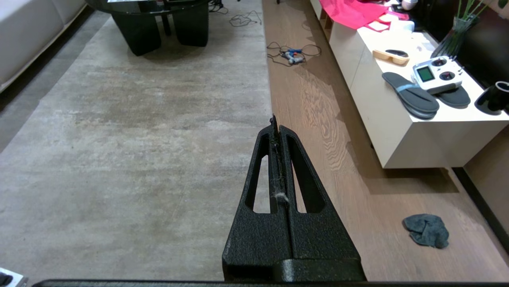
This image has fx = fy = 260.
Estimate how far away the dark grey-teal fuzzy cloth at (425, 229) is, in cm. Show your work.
Actual size ≈ 12.4 cm
Endpoints: (423, 244), (429, 214)
Apparent size = √((429 − 423)² + (244 − 214)²) = 31 px
Depth = focal length × actual size ÷ apparent size = 260 × 12.4 ÷ 31 = 104.0 cm
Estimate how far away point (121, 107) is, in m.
1.535
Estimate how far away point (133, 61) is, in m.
1.854
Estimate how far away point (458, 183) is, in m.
1.228
